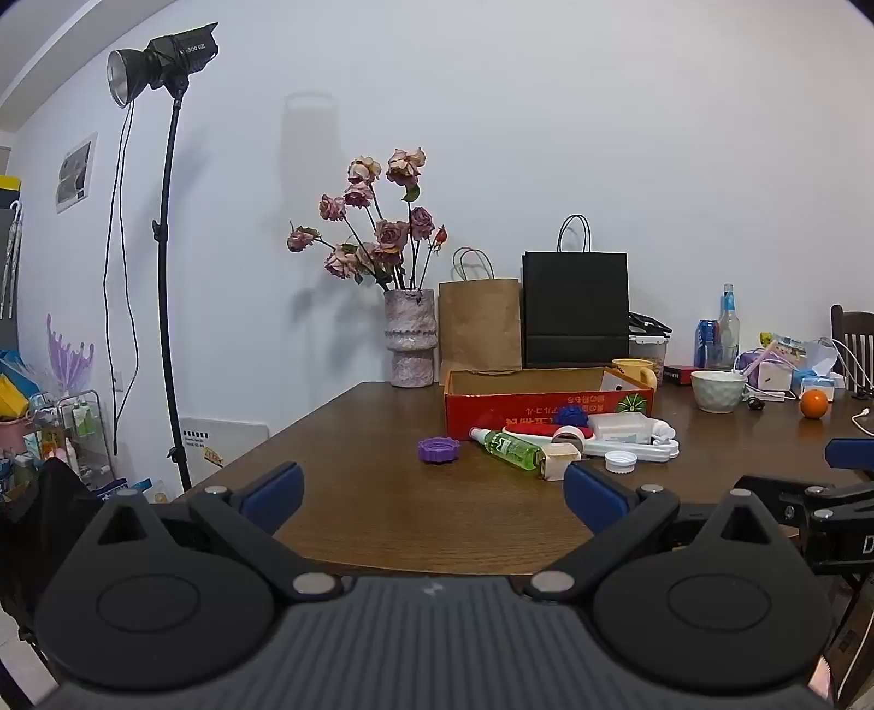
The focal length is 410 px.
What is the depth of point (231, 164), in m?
1.12
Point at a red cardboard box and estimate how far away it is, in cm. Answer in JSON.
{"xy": [547, 402], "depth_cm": 58.1}
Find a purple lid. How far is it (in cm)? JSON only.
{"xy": [438, 451], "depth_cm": 50.9}
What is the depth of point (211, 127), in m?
1.11
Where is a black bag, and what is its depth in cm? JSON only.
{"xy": [575, 309], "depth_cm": 91.4}
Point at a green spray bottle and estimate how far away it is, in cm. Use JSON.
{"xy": [508, 449], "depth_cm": 49.9}
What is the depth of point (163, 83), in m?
0.73
